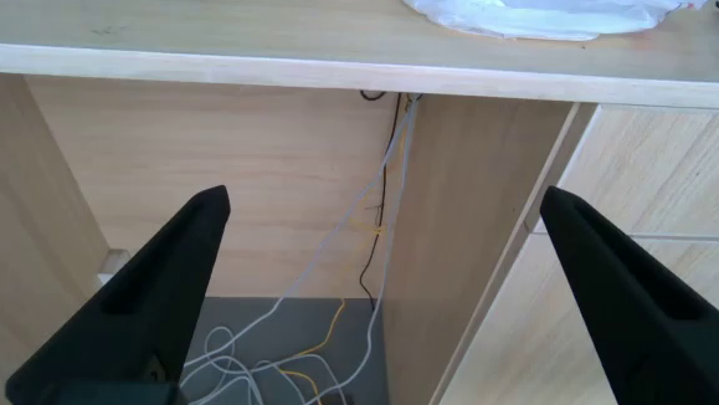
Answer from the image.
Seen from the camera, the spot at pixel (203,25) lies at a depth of 28.7 cm.
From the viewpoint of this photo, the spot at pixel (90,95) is 80.5 cm away.
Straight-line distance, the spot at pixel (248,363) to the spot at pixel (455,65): 107.0 cm.
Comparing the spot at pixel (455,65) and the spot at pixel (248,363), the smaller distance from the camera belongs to the spot at pixel (455,65).
